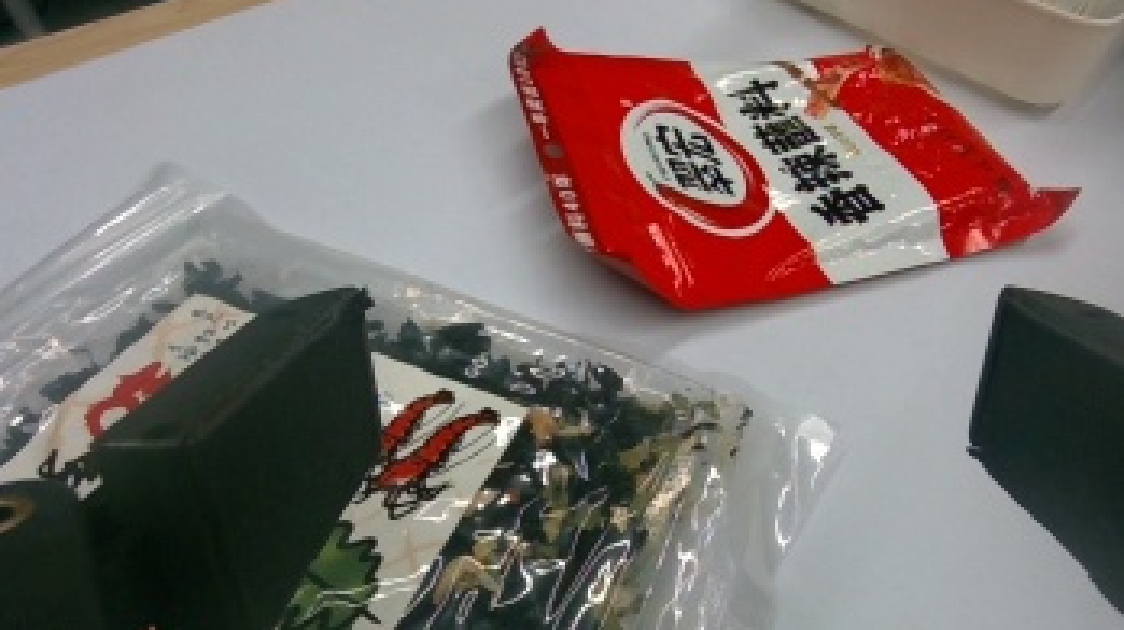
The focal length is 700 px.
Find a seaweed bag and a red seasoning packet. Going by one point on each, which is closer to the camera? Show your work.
Seaweed bag: at (531, 605), depth ~ 16.8 cm
Red seasoning packet: at (767, 179), depth ~ 30.8 cm
Depths: 16.8 < 30.8
Closer: seaweed bag
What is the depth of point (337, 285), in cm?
24.5
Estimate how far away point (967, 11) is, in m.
0.349
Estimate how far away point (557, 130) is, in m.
0.282
